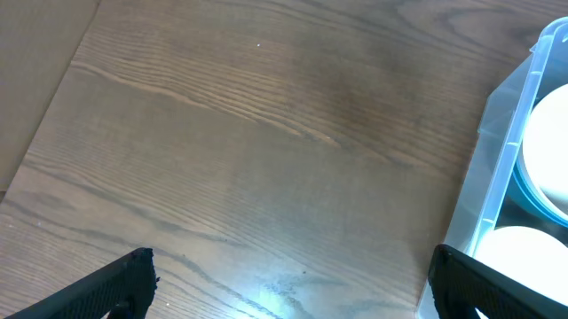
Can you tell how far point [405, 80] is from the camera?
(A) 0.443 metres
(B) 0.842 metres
A
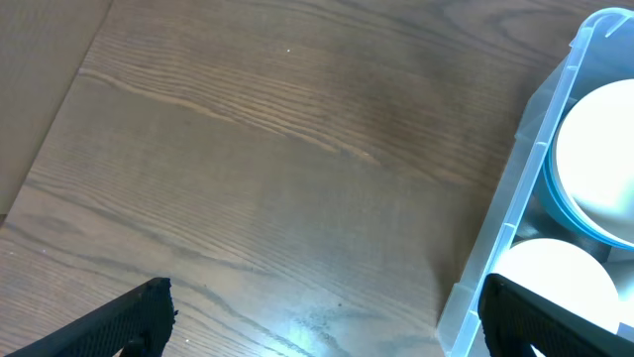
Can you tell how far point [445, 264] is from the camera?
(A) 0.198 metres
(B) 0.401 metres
B
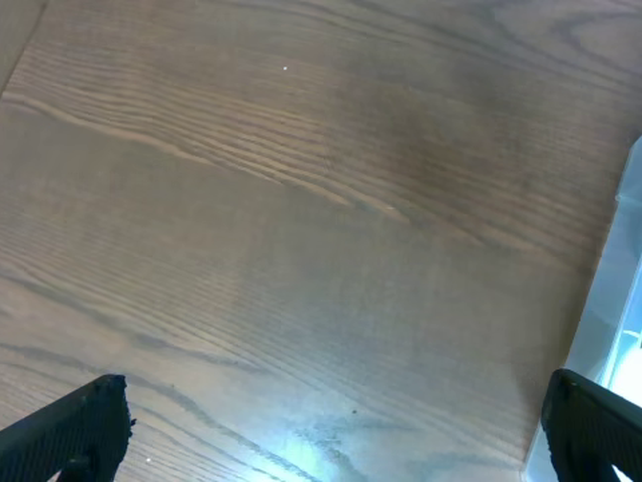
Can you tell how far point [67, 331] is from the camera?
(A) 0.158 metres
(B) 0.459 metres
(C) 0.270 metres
B
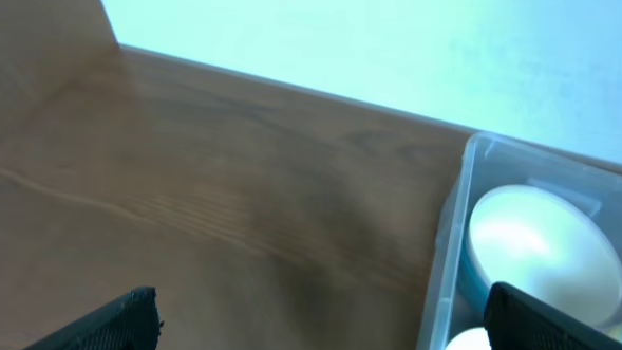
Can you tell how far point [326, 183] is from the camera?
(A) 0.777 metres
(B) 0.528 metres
B
